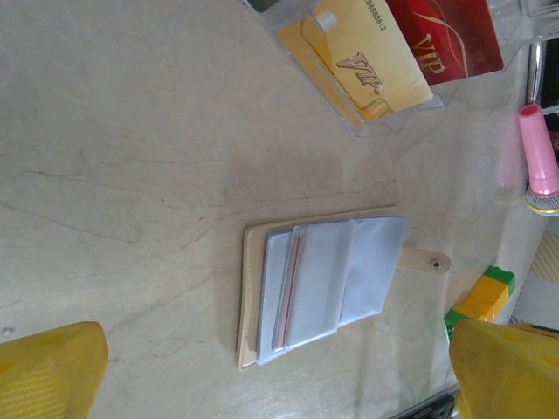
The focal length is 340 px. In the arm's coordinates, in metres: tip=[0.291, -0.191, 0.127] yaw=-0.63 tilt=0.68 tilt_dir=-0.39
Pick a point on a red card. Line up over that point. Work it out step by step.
Red card: pixel (449, 34)
Where the gripper would land: (145, 231)
Error right in the image ≈ 0.149 m
Error up in the image ≈ 0.095 m
Image right, in the arm's axes = (cos(yaw), sin(yaw)) = (cos(-0.63), sin(-0.63)) = (0.808, -0.589)
Image up, in the arm's axes = (-sin(yaw), cos(yaw)) = (0.589, 0.808)
Move = error right × image right + error up × image up = 0.149 × (0.808, -0.589) + 0.095 × (0.589, 0.808) = (0.176, -0.011) m
New position = tip + move = (0.291, -0.191) + (0.176, -0.011) = (0.467, -0.202) m
Distance to move = √(0.176² + (-0.011)²) = 0.176 m
Already lined up (within 0.02 m)? 0.176 ≥ 0.02, so no
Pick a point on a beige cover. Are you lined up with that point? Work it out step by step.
Beige cover: pixel (417, 259)
Where the gripper would land: (145, 231)
Error right in the image ≈ 0.234 m
Error up in the image ≈ -0.080 m
Image right, in the arm's axes = (cos(yaw), sin(yaw)) = (cos(-0.63), sin(-0.63)) = (0.808, -0.589)
Image up, in the arm's axes = (-sin(yaw), cos(yaw)) = (0.589, 0.808)
Move = error right × image right + error up × image up = 0.234 × (0.808, -0.589) + (-0.080) × (0.589, 0.808) = (0.142, -0.202) m
New position = tip + move = (0.291, -0.191) + (0.142, -0.202) = (0.433, -0.393) m
Distance to move = √(0.142² + (-0.202)²) = 0.247 m
Lined up (within 0.02 m)? 0.247 ≥ 0.02, so no
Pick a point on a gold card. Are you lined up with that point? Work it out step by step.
Gold card: pixel (352, 48)
Where the gripper would land: (145, 231)
Error right in the image ≈ 0.108 m
Error up in the image ≈ 0.088 m
Image right, in the arm's axes = (cos(yaw), sin(yaw)) = (cos(-0.63), sin(-0.63)) = (0.808, -0.589)
Image up, in the arm's axes = (-sin(yaw), cos(yaw)) = (0.589, 0.808)
Move = error right × image right + error up × image up = 0.108 × (0.808, -0.589) + 0.088 × (0.589, 0.808) = (0.139, 0.007) m
New position = tip + move = (0.291, -0.191) + (0.139, 0.007) = (0.430, -0.184) m
Distance to move = √(0.139² + 0.007²) = 0.139 m
Lined up (within 0.02 m)? 0.139 ≥ 0.02, so no
